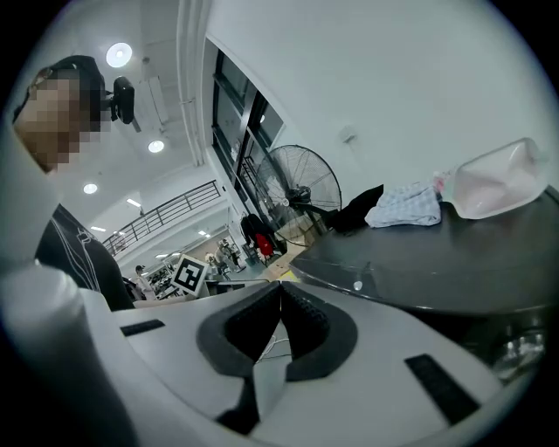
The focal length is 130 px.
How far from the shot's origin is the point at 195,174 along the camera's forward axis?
5273mm

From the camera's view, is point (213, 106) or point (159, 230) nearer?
point (213, 106)

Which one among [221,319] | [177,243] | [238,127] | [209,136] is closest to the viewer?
[221,319]

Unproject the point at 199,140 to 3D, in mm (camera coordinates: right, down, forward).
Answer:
(-3256, -3168, 4307)

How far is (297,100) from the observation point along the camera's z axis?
84.5cm

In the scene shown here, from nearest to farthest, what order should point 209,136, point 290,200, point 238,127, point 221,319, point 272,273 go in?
point 221,319 → point 290,200 → point 272,273 → point 238,127 → point 209,136

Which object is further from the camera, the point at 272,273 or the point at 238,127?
the point at 238,127

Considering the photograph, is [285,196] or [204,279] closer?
[204,279]

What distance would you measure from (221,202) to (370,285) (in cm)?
610.1

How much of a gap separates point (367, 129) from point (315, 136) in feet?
1.321

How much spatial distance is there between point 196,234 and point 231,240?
168.8cm

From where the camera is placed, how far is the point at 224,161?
14.702 ft

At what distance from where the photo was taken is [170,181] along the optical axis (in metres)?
4.817

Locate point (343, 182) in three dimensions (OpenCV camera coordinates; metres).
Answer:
(0.474, -0.278, 0.929)

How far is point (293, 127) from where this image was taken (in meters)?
1.029

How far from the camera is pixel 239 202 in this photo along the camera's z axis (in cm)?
465.9

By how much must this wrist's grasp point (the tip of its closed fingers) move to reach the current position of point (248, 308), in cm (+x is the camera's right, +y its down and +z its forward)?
(-1.2, -0.2, -4.0)

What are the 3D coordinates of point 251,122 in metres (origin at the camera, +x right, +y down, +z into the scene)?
(-0.524, -1.686, 1.968)

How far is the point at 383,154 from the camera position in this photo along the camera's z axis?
24.12 inches

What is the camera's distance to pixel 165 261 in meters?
4.243

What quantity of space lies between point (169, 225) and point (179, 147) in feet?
10.742

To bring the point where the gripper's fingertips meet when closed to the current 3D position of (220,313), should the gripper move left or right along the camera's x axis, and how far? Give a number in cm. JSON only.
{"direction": "left", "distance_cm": 2.5}

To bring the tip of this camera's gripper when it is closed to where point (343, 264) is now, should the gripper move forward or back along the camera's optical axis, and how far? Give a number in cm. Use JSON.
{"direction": "forward", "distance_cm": 13.6}

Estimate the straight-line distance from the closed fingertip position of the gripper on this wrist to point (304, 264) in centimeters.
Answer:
26.3

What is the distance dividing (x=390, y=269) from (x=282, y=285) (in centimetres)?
17.0

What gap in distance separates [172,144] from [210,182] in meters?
2.258

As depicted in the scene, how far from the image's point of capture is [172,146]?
3.917 m
